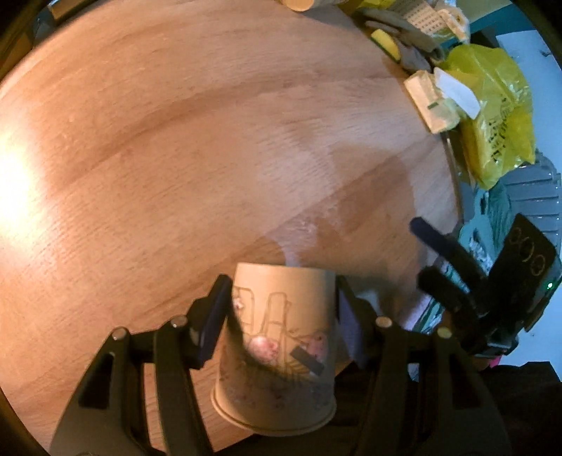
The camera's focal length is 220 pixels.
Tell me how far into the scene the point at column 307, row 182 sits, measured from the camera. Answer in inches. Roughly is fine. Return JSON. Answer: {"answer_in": 6}
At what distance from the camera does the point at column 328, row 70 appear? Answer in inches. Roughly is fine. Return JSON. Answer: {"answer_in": 6}
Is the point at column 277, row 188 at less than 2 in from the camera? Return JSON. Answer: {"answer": false}
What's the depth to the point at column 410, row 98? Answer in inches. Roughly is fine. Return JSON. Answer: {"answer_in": 9}
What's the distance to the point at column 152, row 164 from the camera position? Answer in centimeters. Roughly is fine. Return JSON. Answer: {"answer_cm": 11}
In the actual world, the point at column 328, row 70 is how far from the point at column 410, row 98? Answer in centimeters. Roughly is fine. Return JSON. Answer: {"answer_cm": 15}
